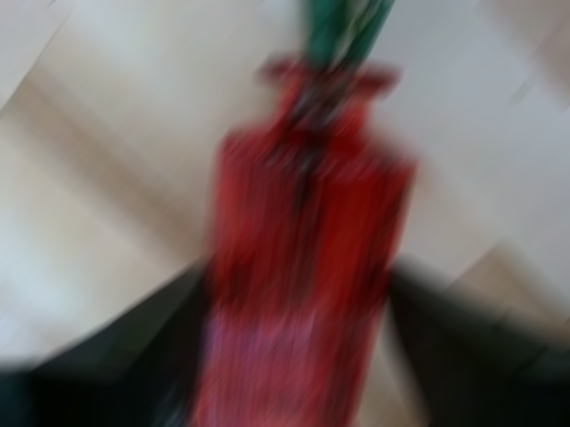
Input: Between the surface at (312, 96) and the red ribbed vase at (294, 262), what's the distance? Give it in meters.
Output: 0.040
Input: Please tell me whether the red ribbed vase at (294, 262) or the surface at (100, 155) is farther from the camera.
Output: surface at (100, 155)
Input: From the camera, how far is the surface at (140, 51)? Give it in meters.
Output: 0.121
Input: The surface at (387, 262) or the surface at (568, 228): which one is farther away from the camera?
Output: surface at (568, 228)
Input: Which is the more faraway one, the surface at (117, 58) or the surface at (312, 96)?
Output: surface at (117, 58)
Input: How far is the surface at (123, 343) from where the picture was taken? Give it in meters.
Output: 0.061
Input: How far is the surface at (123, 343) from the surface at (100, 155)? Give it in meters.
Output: 0.088
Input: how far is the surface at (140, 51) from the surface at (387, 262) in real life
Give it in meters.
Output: 0.095
